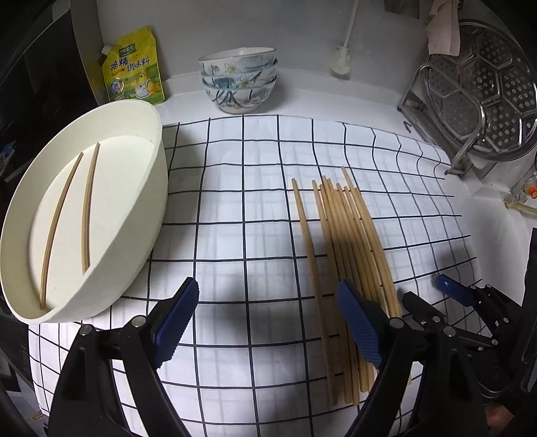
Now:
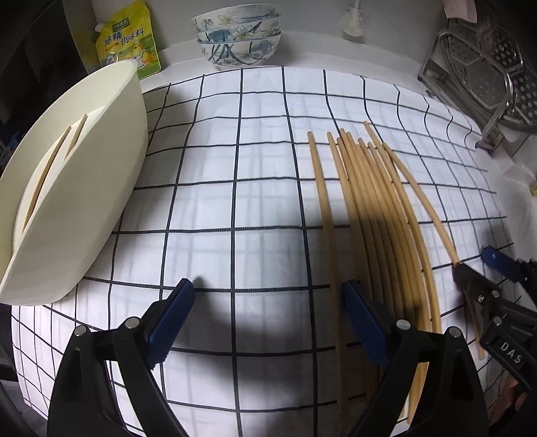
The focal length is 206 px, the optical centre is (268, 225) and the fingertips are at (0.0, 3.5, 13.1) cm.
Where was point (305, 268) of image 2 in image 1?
[295, 285]
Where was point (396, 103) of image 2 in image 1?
[372, 146]
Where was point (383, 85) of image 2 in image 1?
[361, 130]
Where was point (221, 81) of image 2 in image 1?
[225, 127]
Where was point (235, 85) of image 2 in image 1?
[237, 132]
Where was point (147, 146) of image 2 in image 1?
[168, 186]
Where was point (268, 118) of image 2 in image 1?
[266, 166]
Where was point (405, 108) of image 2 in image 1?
[380, 149]
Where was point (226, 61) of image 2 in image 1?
[228, 105]
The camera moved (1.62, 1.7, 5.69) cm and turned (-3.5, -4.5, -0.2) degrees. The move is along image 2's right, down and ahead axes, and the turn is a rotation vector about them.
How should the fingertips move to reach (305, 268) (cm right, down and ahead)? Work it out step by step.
In image 1: (295, 285)
Lens distortion: small
Without the rotation = (295, 285) rotated by (3.5, 4.5, 0.2) degrees = (311, 272)
Shift in x = 311 - 305 = 6 px, too small to triangulate
Depth by eye ≈ 12.3 cm
Right of the camera = (x - centre x) * depth / focal length = (305 - 268) * 12.3 / 206 = 2.2 cm
Down from the camera = (y - centre y) * depth / focal length = (268 - 225) * 12.3 / 206 = 2.6 cm
From the fingertips = (right, down, depth) - fingertips = (2.2, 2.6, 12.3) - (0.0, 3.5, 13.1) = (2.2, -0.9, -0.8) cm
Would closing now pinch that exact spot? maybe
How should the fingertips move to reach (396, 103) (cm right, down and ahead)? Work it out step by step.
In image 1: (372, 146)
Lens distortion: too large to triangulate
Depth by eye ≈ 18.3 cm
Right of the camera ≈ 15.7 cm
Down from the camera ≈ -14.9 cm
From the fingertips = (right, down, depth) - fingertips = (15.7, -14.9, 18.3) - (0.0, 3.5, 13.1) = (15.7, -18.4, 5.2) cm
Would closing now pinch that exact spot? no
